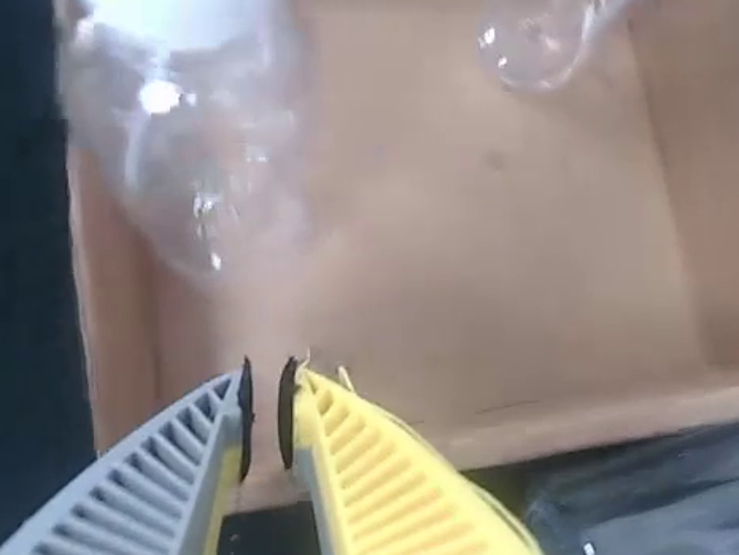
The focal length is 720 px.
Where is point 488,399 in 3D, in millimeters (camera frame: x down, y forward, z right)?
(34, 202, 33)

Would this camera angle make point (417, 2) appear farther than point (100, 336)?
Yes

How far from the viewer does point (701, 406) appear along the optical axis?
15.7 cm

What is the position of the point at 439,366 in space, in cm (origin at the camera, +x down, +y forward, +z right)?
(2.5, 20.3, 2.0)

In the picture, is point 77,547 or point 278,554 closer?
point 77,547

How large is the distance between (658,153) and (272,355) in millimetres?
131

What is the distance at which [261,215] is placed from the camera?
0.686 ft

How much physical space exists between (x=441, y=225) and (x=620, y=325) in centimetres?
5.9

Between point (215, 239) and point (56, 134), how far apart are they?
2.28 inches

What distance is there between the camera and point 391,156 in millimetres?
218

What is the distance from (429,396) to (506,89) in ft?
0.318

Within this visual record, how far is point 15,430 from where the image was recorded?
18.8cm

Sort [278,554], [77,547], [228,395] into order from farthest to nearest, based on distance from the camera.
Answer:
[278,554], [228,395], [77,547]

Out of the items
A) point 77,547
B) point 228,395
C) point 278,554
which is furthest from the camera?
point 278,554

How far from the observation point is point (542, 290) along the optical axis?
8.34 inches

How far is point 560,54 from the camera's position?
22.9 centimetres

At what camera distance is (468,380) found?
203mm

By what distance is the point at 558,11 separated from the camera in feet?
0.762

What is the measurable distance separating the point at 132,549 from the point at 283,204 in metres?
0.137

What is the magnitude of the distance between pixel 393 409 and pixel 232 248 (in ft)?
0.211

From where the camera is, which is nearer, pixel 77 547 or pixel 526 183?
pixel 77 547

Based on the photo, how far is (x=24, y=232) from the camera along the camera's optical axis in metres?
0.202

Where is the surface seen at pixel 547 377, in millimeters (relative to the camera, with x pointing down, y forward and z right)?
(28, 206, 50)
